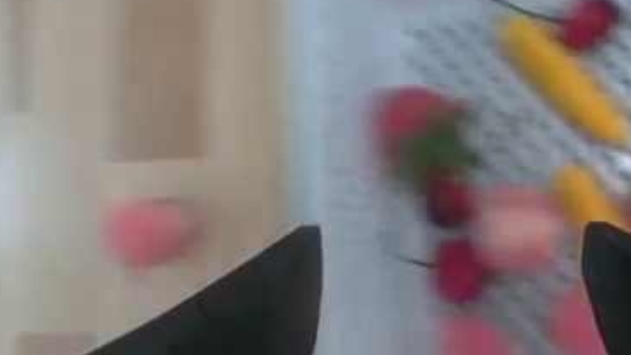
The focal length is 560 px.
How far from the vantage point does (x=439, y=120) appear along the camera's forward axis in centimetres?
19.1

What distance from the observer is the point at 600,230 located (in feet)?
0.31

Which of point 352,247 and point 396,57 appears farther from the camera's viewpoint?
point 396,57

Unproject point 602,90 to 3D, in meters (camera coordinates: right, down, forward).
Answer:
(0.109, -0.033, 0.197)

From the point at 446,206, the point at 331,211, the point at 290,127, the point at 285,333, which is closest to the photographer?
the point at 285,333

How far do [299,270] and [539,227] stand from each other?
0.13 metres

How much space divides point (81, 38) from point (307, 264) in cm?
22.2

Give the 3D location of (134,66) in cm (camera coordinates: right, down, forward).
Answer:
(-8.0, -5.1, 26.3)

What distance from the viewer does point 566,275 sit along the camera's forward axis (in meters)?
0.20

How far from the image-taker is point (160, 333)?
0.07 meters

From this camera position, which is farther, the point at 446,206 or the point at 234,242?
the point at 234,242

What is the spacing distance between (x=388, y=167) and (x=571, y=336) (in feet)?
0.29

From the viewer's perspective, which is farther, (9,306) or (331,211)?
(9,306)

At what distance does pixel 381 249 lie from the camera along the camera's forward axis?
21.2cm

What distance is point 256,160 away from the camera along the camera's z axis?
0.797ft

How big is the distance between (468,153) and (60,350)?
196mm

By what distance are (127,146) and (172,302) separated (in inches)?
2.81

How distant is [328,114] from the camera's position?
0.518 feet

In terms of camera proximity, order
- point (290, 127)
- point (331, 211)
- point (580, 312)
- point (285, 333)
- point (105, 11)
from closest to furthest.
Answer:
point (285, 333) → point (331, 211) → point (580, 312) → point (290, 127) → point (105, 11)

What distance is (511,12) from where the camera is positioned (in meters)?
0.21

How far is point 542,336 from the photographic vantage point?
200 millimetres

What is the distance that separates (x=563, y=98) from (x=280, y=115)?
11.6 centimetres

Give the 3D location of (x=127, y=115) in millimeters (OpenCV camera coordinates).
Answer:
(-82, -28, 262)
